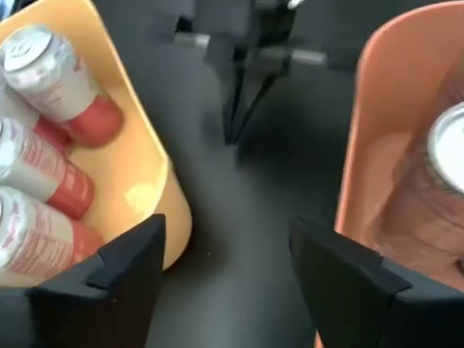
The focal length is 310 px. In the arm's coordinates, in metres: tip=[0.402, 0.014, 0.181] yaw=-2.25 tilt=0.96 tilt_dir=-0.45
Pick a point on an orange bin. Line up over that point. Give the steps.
Orange bin: at (381, 145)
Where the gripper would land: (279, 310)
Gap right in the picture ≈ 0.101 m
Gap up in the picture ≈ 0.120 m
Picture right, in the arm's axes = (cos(yaw), sin(yaw)) = (cos(-2.25), sin(-2.25)) = (-0.628, -0.778)
Picture up, in the arm's axes = (-sin(yaw), cos(yaw)) = (0.778, -0.628)
Move = gap right × picture right + gap up × picture up = 0.101 × (-0.628, -0.778) + 0.120 × (0.778, -0.628) = (0.030, -0.154) m
Goal = tip + move = (0.402, 0.014) + (0.030, -0.154) = (0.432, -0.140) m
Length of the move = √(0.030² + (-0.154)²) = 0.157 m
Lined up to begin with (within 0.02 m)? 0.157 ≥ 0.02, so no
